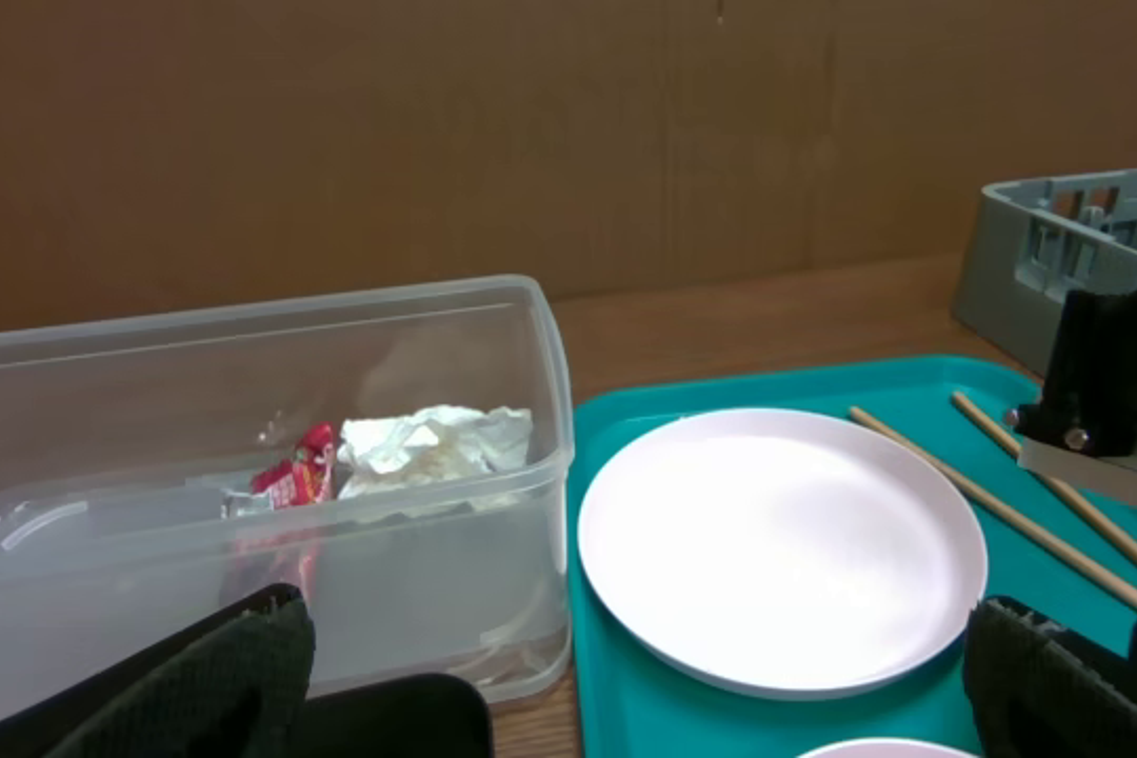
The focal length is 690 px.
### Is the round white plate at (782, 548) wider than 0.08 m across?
yes

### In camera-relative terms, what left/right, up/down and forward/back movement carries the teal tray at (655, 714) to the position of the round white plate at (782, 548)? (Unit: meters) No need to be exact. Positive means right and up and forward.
(0.06, 0.05, 0.07)

